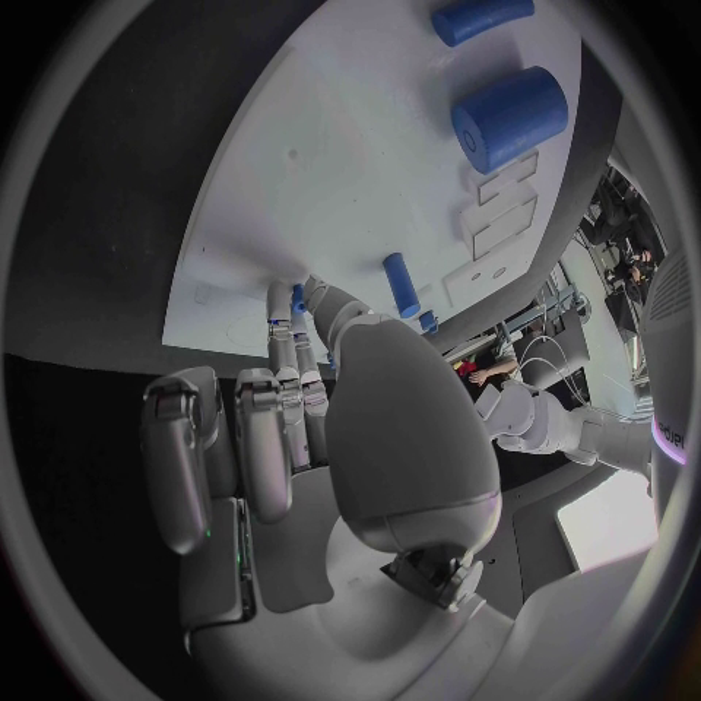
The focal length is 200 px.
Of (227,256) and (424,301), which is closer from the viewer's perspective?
(227,256)

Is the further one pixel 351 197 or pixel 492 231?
pixel 492 231

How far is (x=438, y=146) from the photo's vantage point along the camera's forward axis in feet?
0.264

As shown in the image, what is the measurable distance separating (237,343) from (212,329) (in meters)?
0.038

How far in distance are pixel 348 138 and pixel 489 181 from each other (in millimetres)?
99

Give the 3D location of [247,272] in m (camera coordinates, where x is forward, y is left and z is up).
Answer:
(0.108, 0.061, 0.038)

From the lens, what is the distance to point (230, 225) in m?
0.078

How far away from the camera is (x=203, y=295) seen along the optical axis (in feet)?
0.407

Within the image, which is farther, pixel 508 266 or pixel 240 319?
pixel 508 266

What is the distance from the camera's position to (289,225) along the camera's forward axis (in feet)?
0.300

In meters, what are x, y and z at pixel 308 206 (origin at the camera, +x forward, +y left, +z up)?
(0.086, 0.018, 0.056)

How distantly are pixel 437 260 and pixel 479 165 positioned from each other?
0.111 meters

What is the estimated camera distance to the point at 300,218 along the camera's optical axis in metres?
0.090

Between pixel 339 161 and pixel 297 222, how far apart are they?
0.033 metres

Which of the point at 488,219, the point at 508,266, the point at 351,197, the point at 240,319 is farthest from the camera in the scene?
the point at 508,266

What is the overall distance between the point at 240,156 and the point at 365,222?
0.072 m

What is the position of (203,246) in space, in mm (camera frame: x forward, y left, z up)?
(80, 74, 43)

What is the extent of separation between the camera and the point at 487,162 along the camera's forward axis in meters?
0.060

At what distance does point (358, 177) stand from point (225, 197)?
2.45 inches

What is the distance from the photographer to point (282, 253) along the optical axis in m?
0.105

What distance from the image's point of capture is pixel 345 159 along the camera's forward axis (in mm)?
72

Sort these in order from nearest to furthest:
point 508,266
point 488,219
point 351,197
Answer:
point 351,197 → point 488,219 → point 508,266

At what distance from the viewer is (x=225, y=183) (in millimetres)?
61
